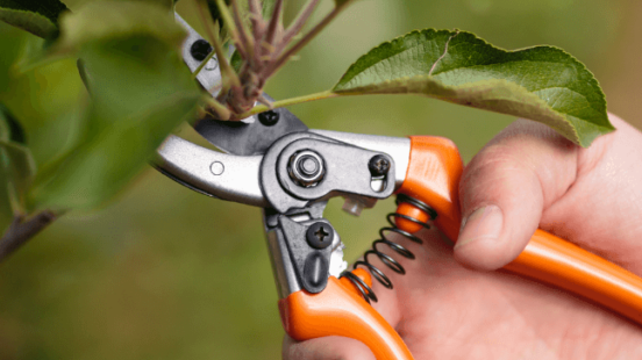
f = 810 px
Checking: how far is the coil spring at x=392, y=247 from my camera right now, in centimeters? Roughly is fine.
28

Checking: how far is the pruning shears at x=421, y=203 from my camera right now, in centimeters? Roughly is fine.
26

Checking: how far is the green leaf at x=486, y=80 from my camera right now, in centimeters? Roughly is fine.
19

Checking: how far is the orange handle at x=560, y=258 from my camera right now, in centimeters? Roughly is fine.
26

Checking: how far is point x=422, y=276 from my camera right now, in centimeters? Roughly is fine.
33

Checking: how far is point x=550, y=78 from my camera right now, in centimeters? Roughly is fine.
21

